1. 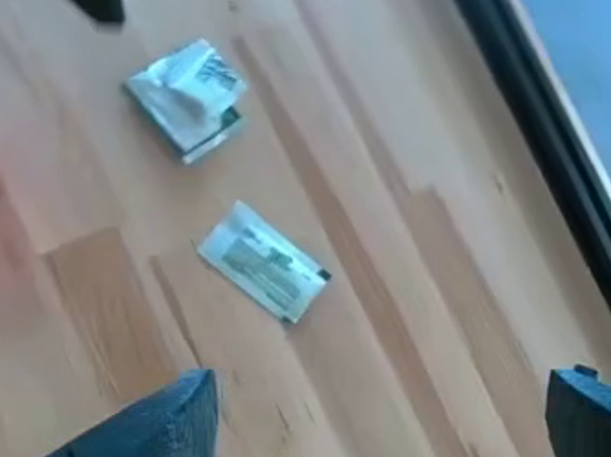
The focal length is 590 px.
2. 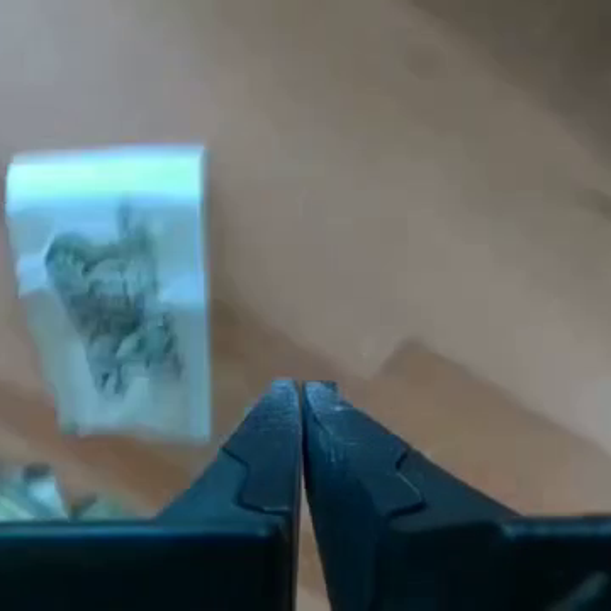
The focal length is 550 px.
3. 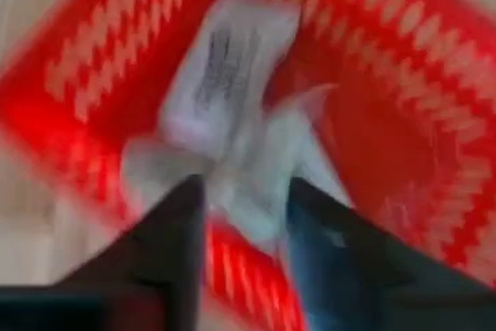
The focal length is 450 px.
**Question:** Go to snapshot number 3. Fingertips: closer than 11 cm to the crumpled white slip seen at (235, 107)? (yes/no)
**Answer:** Yes.

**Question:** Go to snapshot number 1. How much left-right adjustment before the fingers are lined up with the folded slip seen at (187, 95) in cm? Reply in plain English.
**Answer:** It comes to 8.5 cm left.

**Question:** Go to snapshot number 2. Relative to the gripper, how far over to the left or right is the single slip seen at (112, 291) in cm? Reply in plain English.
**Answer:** For the single slip seen at (112, 291): 3.7 cm left.

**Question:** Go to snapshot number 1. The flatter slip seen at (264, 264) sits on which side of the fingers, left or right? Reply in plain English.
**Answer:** Left for the flatter slip seen at (264, 264).

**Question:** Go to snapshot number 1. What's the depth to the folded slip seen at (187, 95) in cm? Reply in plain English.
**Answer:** The depth is 30.3 cm.

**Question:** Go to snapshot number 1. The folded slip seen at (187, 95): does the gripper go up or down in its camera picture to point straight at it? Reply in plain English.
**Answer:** Up from the camera's view.

